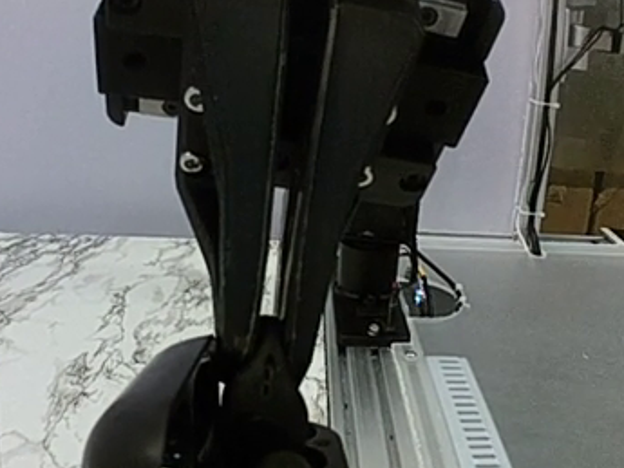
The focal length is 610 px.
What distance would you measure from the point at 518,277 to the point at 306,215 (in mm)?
657

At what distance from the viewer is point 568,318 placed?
0.615m

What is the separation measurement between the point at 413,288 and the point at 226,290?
58.6cm

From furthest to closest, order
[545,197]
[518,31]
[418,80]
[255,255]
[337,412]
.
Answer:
[545,197], [518,31], [337,412], [418,80], [255,255]

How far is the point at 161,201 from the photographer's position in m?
0.833

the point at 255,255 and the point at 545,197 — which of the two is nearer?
the point at 255,255

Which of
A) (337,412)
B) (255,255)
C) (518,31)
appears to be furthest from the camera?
(518,31)

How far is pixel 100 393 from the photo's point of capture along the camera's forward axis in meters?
0.458

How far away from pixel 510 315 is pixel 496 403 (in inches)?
6.66

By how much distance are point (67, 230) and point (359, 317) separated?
48.7 cm

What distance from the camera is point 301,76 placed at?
0.130 m

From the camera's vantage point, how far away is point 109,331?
1.804 feet

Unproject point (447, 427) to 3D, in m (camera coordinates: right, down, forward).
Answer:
(0.105, 0.147, 0.444)

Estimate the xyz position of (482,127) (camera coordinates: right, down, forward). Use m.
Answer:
(0.232, -0.144, 0.802)

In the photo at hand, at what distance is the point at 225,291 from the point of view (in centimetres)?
10.4

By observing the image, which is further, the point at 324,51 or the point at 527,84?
the point at 527,84

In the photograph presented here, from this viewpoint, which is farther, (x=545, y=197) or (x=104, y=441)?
(x=545, y=197)

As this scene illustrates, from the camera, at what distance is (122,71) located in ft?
0.499

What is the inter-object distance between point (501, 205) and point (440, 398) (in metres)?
0.429

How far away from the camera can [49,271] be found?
2.208 feet

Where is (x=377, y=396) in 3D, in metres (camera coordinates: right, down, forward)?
(0.053, 0.131, 0.481)

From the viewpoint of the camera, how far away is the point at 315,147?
11.4 cm

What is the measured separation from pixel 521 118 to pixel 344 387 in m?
0.490
